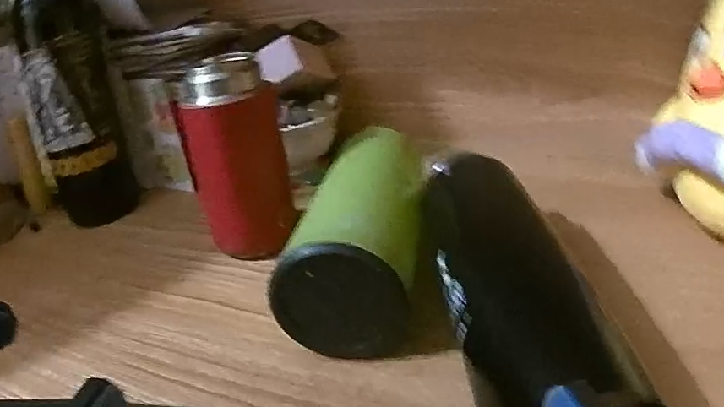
- How long is the red flask in actual size?
- 5.2 inches
- What's the actual width across the red flask?
- 2.4 inches
- nearer the camera? the red flask or the dark wine bottle at <58, 39>
- The red flask
- What's the length of the vector from the dark wine bottle at <58, 39> to the red flask at <227, 107>?
- 7.2 inches
